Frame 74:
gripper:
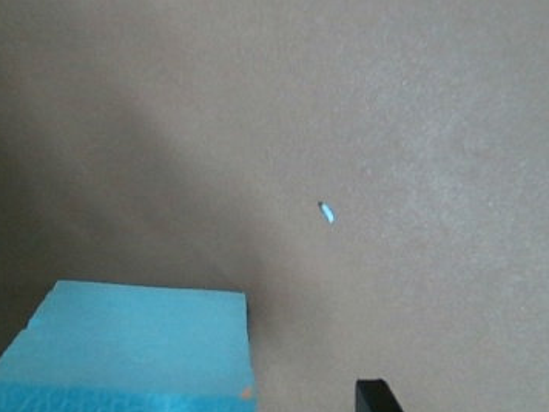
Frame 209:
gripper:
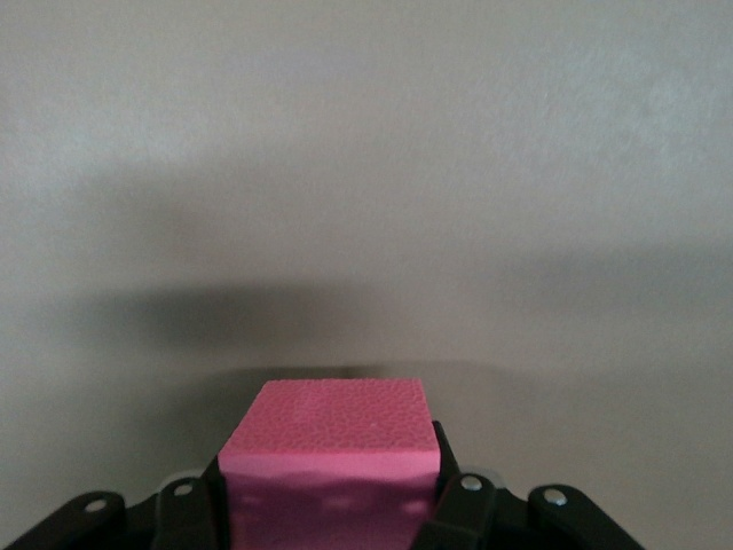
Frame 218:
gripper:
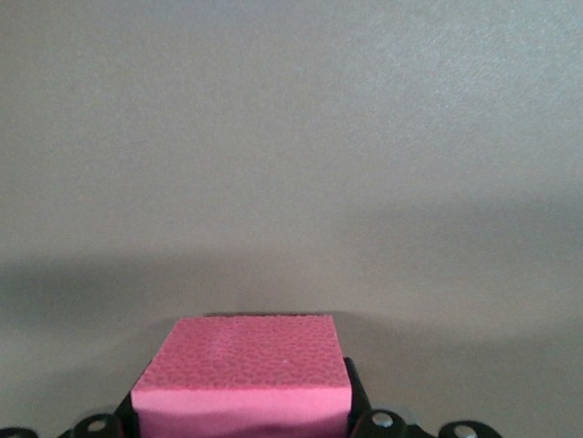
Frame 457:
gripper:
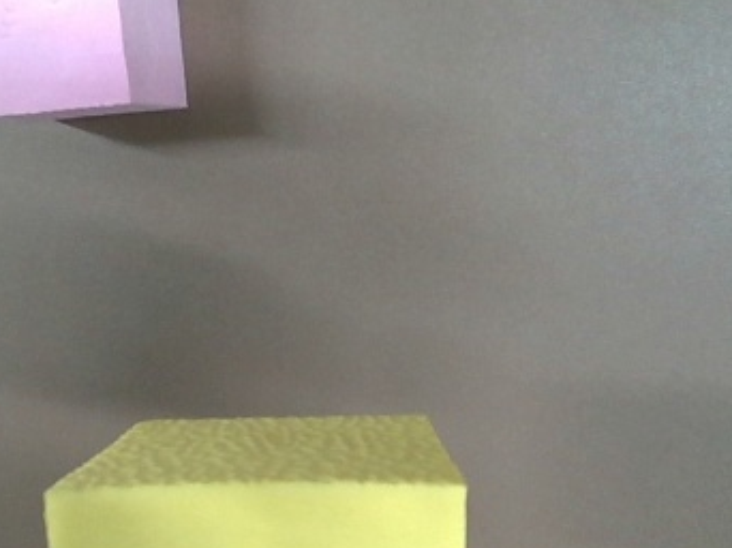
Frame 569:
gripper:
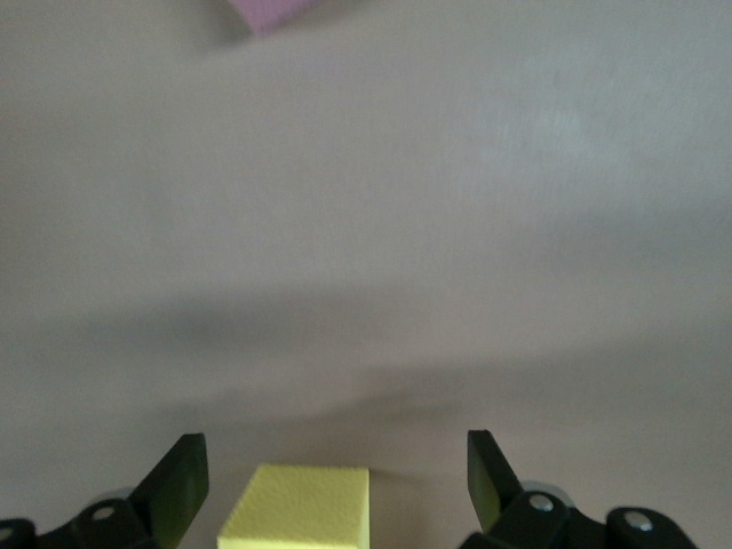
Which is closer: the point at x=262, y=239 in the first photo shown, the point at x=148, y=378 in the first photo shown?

the point at x=148, y=378 in the first photo shown

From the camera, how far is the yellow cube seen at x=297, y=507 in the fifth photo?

19.9 cm

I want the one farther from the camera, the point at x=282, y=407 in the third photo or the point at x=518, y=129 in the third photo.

the point at x=518, y=129 in the third photo

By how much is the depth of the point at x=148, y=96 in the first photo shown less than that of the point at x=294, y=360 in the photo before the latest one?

17.4 cm

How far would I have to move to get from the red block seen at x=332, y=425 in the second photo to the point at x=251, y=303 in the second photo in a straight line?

11.5 cm

